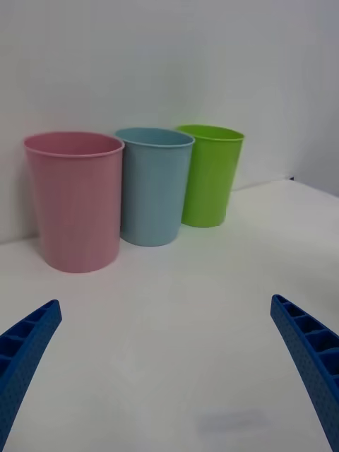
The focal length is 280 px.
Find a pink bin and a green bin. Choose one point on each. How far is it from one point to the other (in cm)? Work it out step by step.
Pink bin: at (74, 202), depth ≈ 44.1 cm
Green bin: at (210, 176), depth ≈ 63.2 cm
Offset in the image plane ≈ 25.6 cm
Depth offset = 63.2 - 44.1 = 19.1 cm
Total distance = √(offset in the image plane² + depth offset²) = √(25.6² + 19.1²) = 31.9 cm
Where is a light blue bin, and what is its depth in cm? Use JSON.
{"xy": [153, 187], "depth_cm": 53.9}
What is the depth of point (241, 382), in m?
0.356
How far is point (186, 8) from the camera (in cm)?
56.1
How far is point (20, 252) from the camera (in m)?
0.552
